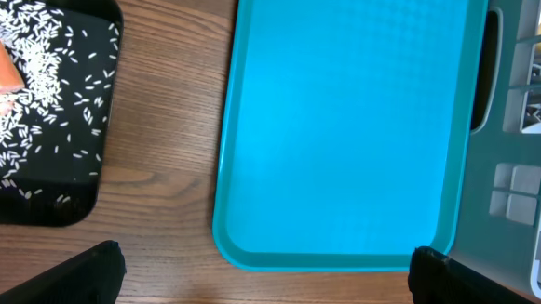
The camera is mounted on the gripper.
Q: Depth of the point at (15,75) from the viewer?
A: About 23.2 centimeters
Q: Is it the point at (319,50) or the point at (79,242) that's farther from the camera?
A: The point at (319,50)
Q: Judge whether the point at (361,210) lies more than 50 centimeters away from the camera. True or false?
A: False
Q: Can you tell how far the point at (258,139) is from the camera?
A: About 31.1 centimeters
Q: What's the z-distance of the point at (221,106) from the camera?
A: About 29.9 centimeters
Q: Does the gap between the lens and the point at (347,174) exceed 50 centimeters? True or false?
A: False
